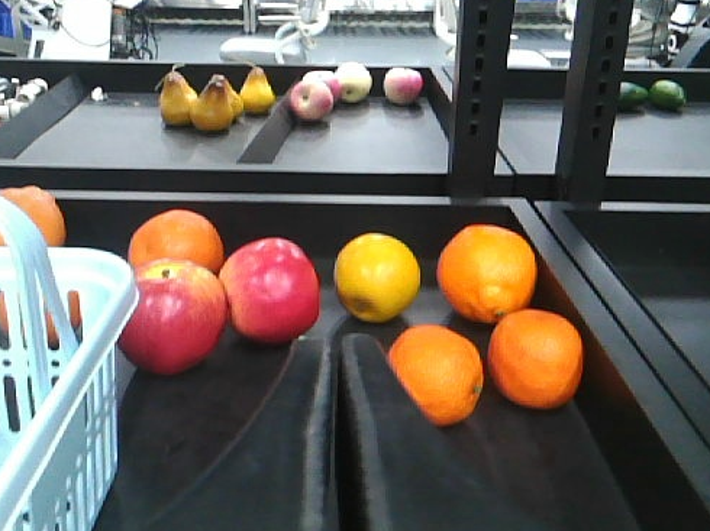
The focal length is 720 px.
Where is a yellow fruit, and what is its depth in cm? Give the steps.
Position in the image: (377, 275)
Edges: (344, 245), (406, 307)
Apparent size = sqrt((406 - 344)^2 + (307 - 245)^2) = 88 px
Actual size: about 8.4 cm
Distance = focal length * actual size / apparent size = 720 * 8.4 / 88 = 68.7 cm
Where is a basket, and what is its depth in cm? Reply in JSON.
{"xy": [18, 261], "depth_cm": 31.8}
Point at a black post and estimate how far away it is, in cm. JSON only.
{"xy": [483, 32], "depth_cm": 78.0}
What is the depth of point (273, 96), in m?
1.429
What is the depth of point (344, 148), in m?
1.220
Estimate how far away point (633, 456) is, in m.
0.490
